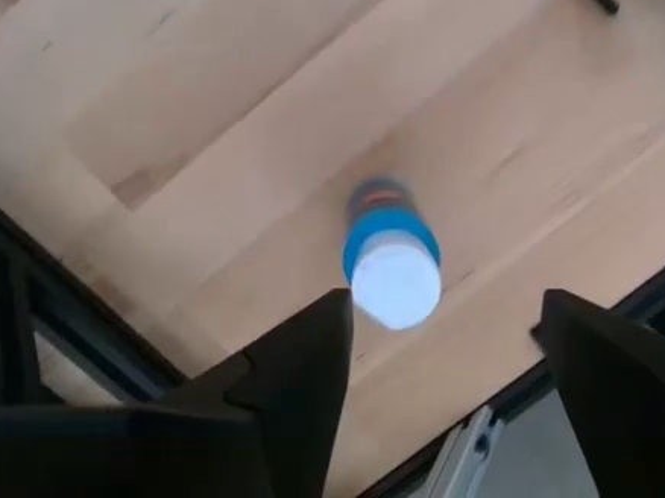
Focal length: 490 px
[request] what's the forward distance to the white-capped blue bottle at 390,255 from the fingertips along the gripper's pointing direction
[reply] 37 mm
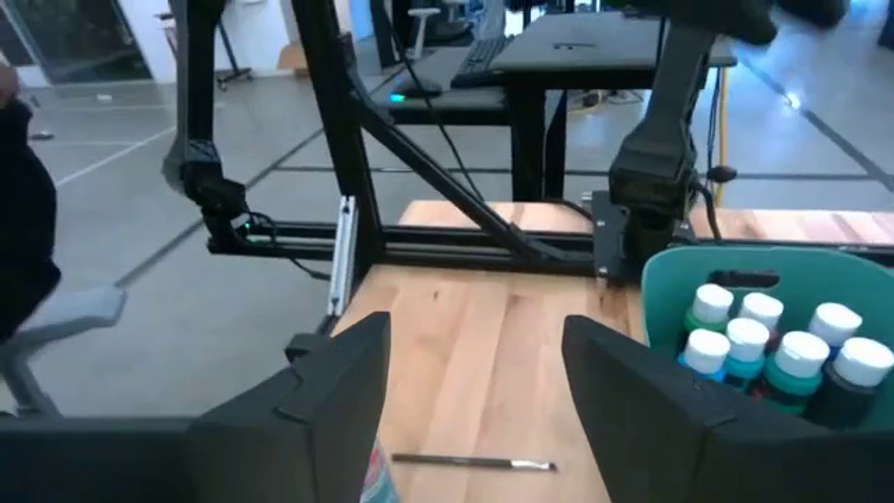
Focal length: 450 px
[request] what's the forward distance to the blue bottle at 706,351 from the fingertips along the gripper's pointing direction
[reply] 187 mm
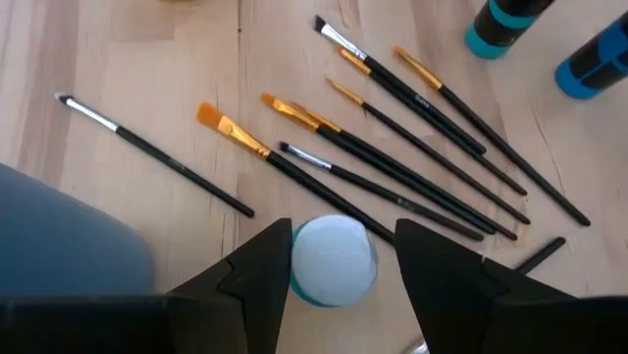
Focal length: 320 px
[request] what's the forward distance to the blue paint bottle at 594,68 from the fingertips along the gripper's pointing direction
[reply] 123 mm
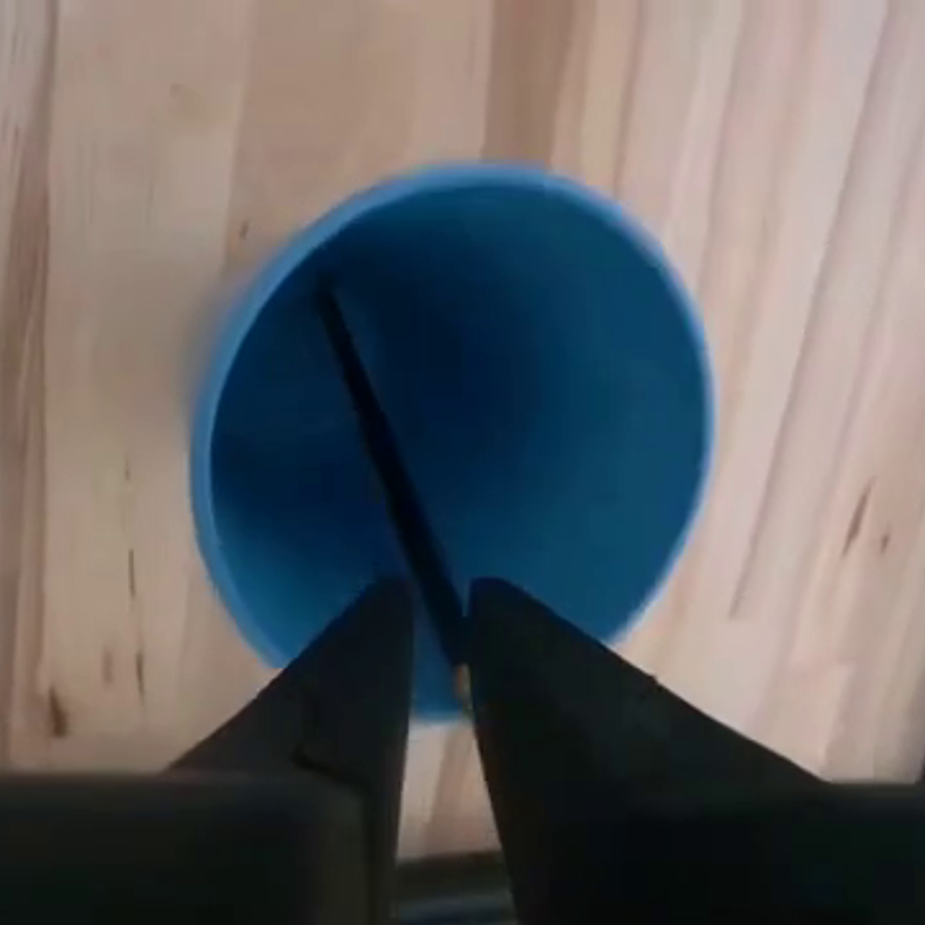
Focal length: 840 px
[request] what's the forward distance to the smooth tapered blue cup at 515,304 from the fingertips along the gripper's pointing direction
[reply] 73 mm
